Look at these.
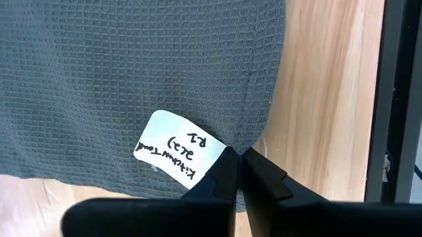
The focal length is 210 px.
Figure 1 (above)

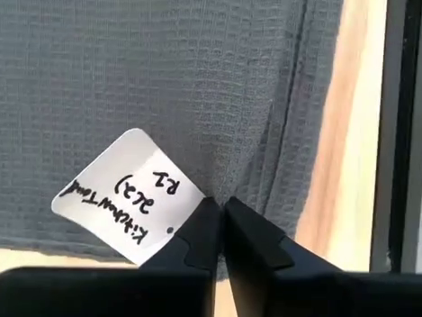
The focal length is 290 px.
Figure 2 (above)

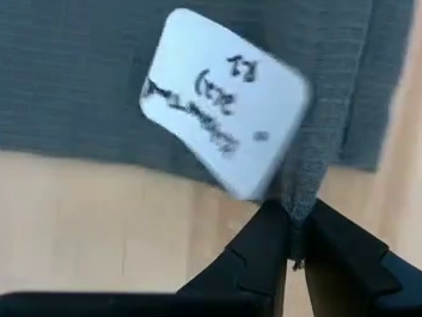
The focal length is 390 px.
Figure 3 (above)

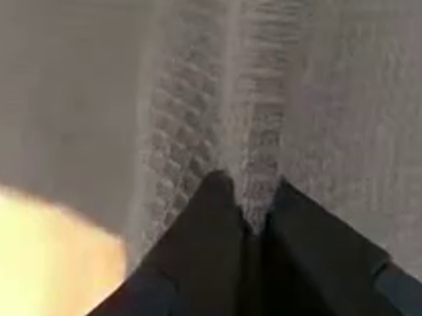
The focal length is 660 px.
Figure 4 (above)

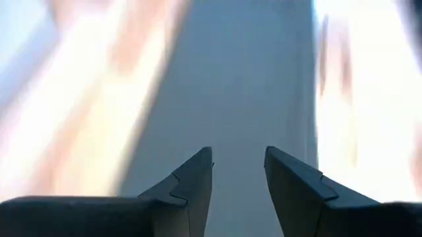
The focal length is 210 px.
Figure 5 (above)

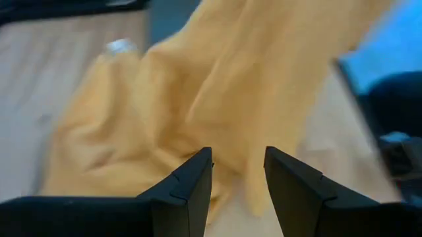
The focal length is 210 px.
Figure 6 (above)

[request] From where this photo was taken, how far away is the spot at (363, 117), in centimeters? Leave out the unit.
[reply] 33.9
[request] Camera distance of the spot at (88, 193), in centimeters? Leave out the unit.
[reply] 29.6
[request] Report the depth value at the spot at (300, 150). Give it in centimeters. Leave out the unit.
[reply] 31.5
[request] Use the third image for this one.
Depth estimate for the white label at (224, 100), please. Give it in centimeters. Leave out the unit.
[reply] 11.1
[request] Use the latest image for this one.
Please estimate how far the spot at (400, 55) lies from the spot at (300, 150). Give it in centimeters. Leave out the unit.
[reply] 31.6
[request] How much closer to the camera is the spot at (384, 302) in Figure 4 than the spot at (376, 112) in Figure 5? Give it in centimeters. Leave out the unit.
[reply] 19.1
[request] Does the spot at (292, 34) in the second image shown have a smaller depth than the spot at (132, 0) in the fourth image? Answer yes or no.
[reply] yes
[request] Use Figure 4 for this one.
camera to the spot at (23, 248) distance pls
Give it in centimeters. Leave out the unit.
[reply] 23.1
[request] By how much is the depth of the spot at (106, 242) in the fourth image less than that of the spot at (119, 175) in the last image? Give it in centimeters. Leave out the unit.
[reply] 8.0
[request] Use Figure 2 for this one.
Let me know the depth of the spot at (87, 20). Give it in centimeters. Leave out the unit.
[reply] 10.6
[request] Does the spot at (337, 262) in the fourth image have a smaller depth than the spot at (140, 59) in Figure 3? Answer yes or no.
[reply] yes
